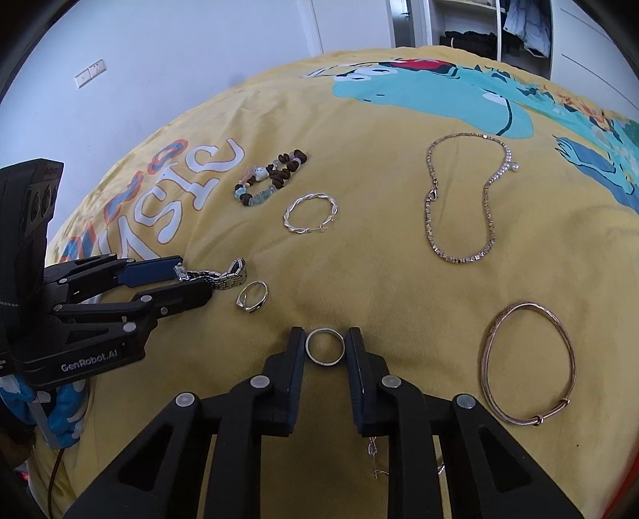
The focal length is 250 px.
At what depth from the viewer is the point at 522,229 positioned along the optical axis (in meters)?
0.123

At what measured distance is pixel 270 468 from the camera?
8.0 cm

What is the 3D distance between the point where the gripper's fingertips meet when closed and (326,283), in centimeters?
3.1

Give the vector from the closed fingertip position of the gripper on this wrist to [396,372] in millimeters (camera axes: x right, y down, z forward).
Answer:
(31, 8, -30)

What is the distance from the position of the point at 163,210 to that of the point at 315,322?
19.6 cm

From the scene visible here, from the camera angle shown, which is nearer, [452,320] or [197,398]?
[197,398]

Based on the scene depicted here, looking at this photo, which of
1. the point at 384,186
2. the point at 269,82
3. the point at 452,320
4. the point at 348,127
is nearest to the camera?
the point at 452,320

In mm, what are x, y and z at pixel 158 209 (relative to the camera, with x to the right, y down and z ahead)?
(-169, -64, 203)

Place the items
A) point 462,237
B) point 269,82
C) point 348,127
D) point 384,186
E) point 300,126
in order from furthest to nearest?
point 269,82, point 300,126, point 348,127, point 384,186, point 462,237

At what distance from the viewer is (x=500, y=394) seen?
0.081 meters

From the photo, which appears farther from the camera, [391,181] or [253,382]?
[391,181]

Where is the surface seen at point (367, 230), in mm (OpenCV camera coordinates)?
(25, -25, 145)

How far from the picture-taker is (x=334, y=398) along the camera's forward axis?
0.323ft

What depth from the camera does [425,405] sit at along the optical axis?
63 mm

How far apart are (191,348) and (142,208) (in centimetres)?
19.5

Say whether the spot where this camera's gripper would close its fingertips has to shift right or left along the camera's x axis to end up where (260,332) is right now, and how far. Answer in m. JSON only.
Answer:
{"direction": "left", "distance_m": 0.034}

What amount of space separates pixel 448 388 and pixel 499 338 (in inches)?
1.44

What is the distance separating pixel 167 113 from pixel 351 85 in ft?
4.189

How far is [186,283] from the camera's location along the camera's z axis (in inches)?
5.13

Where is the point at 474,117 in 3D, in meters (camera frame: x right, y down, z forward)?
(0.178, -0.186, 0.211)

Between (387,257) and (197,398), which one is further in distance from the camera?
(387,257)

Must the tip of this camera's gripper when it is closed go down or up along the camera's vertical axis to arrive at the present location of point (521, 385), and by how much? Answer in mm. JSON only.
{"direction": "down", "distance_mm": 17}

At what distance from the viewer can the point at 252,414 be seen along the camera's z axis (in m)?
0.060

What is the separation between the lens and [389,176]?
167 millimetres

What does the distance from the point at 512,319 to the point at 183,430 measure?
0.475 ft

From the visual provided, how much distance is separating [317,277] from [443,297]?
0.221 feet

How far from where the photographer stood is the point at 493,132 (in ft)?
0.615
